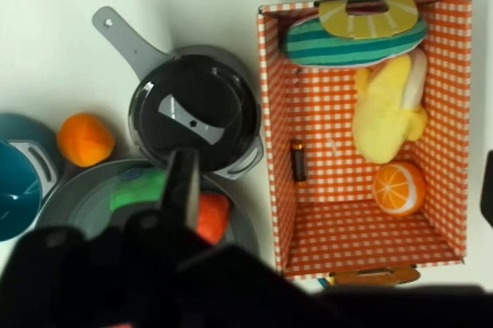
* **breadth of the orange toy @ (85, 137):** 5.6 cm.
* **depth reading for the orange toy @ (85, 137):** 53.4 cm.
